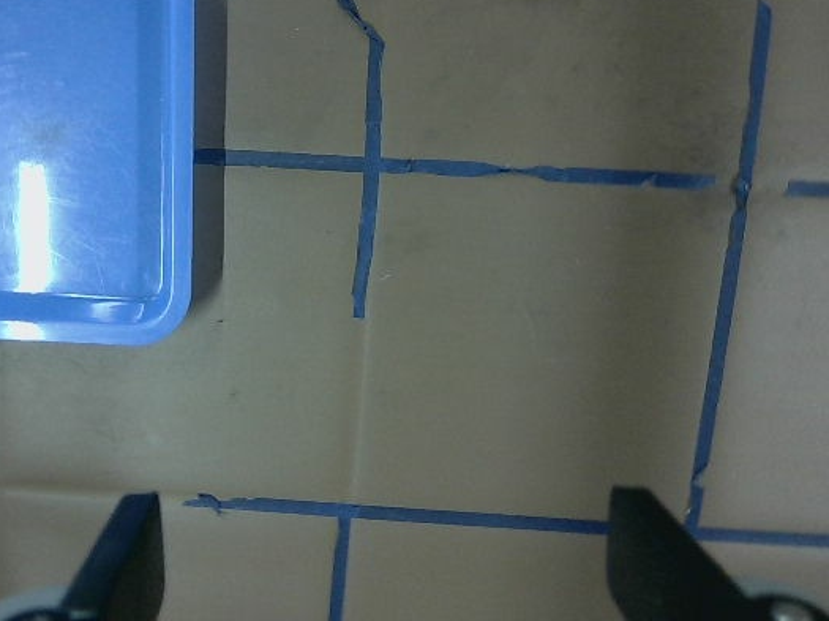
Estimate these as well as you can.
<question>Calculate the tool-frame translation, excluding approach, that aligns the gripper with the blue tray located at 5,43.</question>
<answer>left: 0.218 m, up: 0.149 m</answer>
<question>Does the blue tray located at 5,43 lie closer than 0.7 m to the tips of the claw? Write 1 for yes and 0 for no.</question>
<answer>1</answer>
